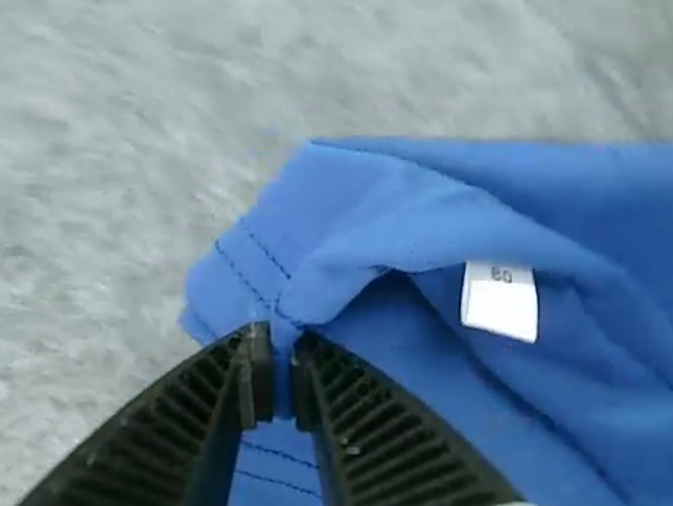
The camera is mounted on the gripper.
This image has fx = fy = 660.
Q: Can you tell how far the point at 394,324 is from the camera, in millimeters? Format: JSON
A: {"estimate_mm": 158}
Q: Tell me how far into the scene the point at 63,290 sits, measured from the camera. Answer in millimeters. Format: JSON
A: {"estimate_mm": 163}
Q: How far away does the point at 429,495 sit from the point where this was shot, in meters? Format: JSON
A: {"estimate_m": 0.086}
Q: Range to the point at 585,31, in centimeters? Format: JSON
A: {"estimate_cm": 15.3}
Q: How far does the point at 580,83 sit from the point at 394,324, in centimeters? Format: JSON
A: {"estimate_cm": 7.1}
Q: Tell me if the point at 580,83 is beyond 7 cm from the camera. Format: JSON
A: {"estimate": true}
